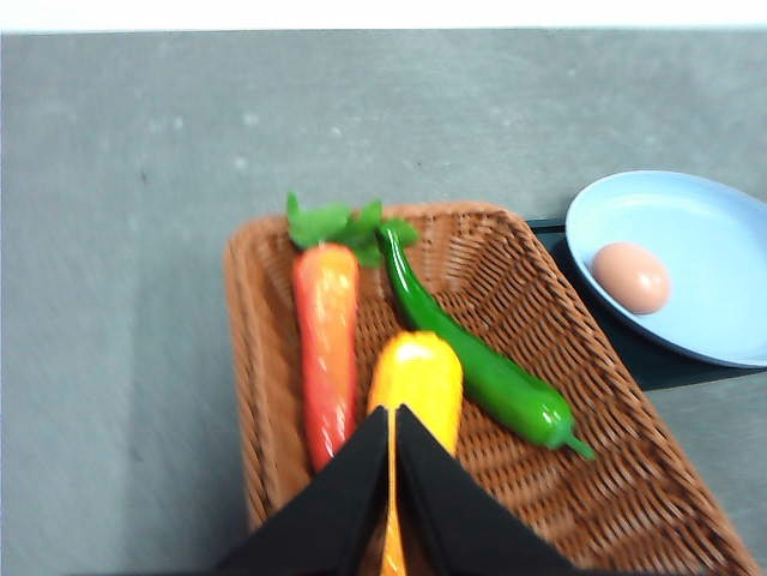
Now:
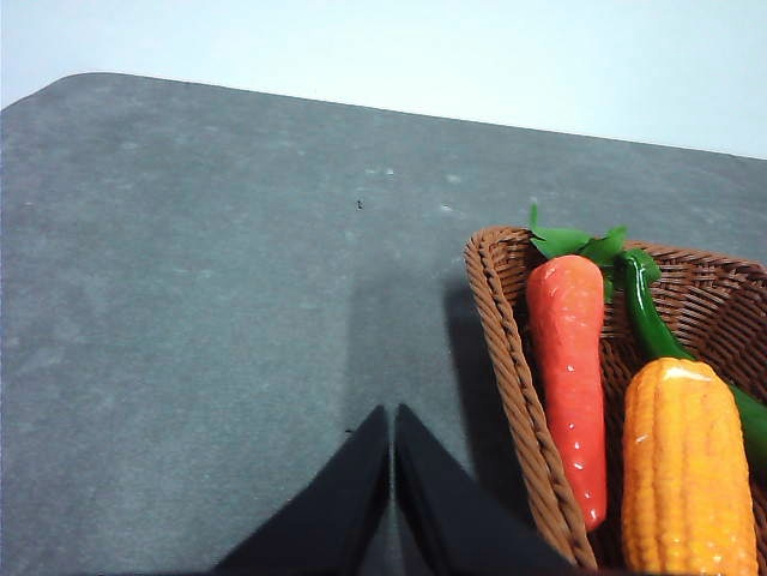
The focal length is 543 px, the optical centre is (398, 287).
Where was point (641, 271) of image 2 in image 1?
[396, 242]
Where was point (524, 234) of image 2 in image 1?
[285, 224]
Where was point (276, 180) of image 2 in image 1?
[44, 163]
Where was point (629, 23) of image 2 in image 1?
out of view
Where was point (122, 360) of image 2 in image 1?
out of view
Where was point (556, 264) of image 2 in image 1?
[309, 261]
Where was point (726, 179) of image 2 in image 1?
[532, 64]
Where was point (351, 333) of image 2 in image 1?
[136, 346]
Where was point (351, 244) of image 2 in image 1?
[135, 233]
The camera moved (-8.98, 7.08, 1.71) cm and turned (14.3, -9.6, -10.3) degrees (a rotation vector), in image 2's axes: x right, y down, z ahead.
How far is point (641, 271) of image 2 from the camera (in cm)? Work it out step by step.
Match in image 1: (396, 242)
Lens distortion: small
Without the rotation = (396, 242) rotated by (-14.3, 9.6, 10.3) degrees = (484, 387)
Parallax in x = 484 - 641 = -157 px
Pixels from centre = 484 - 398 = 86 px
Depth = (focal length · move right - pixels from centre · move ahead) / parallax = (543 · (-8.98) - 86 · 1.71) / (-157) = (-4876.14 - 147.06) / (-157) = -5023.2 / (-157) = 32.0 cm
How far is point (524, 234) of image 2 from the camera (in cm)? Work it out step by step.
Match in image 1: (285, 224)
Lens distortion: small
Without the rotation = (285, 224) rotated by (-14.3, 9.6, 10.3) degrees = (378, 349)
Parallax in x = 378 - 524 = -146 px
Pixels from centre = 378 - 398 = -20 px
Depth = (focal length · move right - pixels from centre · move ahead) / parallax = (543 · (-8.98) - (-20) · 1.71) / (-146) = (-4876.14 - (-34.2)) / (-146) = -4841.94 / (-146) = 33.2 cm
